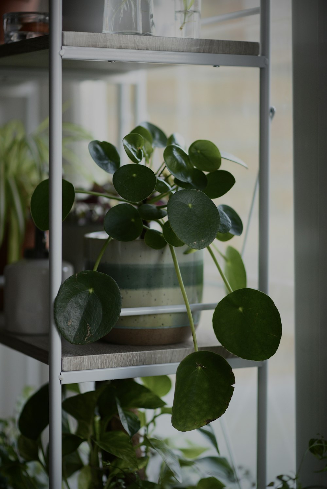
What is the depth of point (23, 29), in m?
1.27
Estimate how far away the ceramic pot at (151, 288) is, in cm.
119.0
